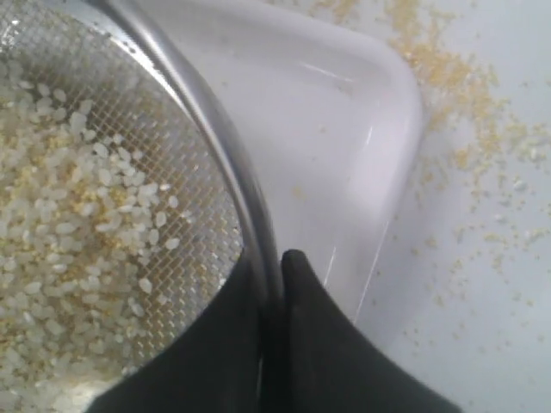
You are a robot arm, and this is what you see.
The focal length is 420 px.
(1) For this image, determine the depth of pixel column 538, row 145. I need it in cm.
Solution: 17.6 cm
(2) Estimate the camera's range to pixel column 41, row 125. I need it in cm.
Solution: 13.8 cm
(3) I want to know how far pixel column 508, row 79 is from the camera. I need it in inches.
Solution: 6.7 in
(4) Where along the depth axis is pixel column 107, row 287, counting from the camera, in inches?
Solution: 5.7 in
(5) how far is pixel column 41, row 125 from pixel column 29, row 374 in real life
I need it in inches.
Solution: 3.3 in
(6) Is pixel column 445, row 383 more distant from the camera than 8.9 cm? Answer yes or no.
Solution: yes
